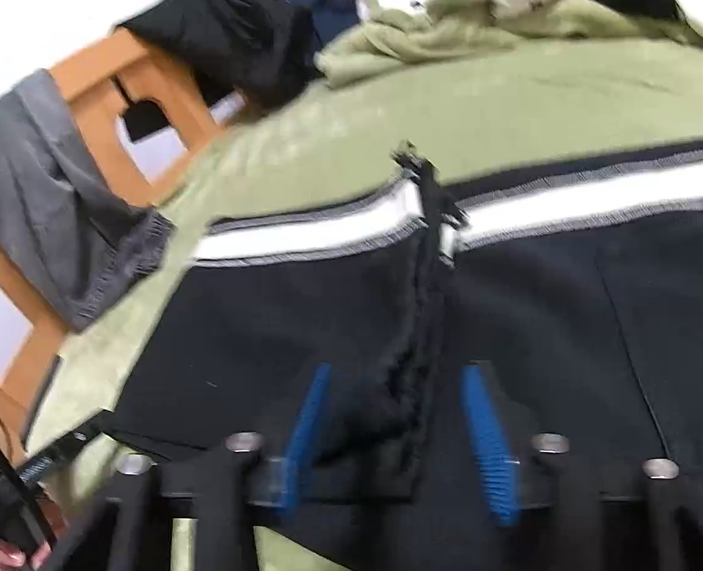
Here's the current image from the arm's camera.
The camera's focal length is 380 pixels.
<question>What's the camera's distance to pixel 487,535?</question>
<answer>12.0 cm</answer>
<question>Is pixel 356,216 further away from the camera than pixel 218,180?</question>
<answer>no</answer>
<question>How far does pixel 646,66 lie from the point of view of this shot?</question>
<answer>33.0 cm</answer>
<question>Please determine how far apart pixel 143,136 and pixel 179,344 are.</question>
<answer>67.1 cm</answer>
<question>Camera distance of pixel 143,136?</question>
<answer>72.9 cm</answer>
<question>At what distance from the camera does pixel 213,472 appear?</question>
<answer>6.9 cm</answer>
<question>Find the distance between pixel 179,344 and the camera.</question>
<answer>28.8 cm</answer>
